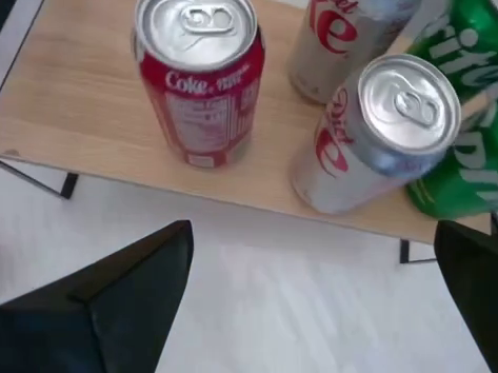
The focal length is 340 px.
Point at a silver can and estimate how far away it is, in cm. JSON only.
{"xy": [387, 129], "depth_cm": 15.6}
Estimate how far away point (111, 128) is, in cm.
25.5
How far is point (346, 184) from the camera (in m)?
0.196
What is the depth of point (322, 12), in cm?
20.9
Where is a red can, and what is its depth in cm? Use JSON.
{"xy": [198, 46], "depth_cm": 14.9}
